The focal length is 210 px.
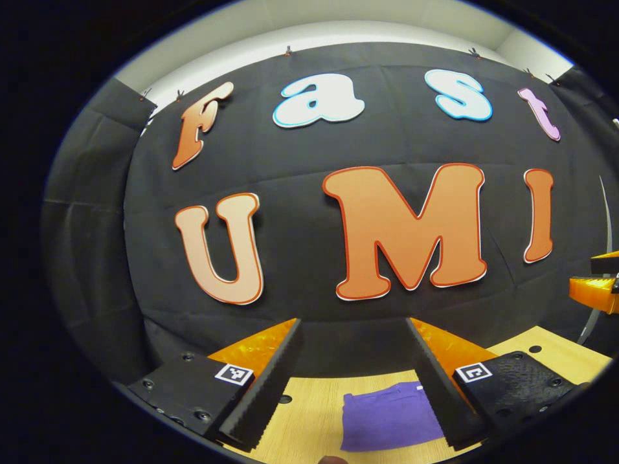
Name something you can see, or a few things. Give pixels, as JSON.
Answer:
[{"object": "light wooden worktop", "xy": [314, 413]}, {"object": "garment", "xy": [389, 417]}]

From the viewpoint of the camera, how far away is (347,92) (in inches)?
15.36

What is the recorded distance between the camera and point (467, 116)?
31.1 centimetres

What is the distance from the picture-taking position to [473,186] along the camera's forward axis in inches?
12.72

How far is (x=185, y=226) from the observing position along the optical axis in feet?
1.659

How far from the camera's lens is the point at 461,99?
308mm

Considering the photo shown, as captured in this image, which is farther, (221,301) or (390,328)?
(221,301)

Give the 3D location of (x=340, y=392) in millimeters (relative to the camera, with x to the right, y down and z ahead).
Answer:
(62, 568, 456)

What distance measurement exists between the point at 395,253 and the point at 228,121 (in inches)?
22.40

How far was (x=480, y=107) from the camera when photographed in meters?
0.293

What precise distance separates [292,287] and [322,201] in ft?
0.705

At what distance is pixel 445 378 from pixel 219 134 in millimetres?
638

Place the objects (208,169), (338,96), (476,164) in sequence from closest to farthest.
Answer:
(476,164), (338,96), (208,169)

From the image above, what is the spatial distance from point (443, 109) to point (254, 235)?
0.557m

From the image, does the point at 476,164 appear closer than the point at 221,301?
Yes

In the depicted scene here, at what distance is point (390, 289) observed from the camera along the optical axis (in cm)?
39.0

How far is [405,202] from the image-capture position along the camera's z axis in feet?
1.184

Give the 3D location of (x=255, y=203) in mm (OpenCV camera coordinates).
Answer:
(-120, -70, 439)
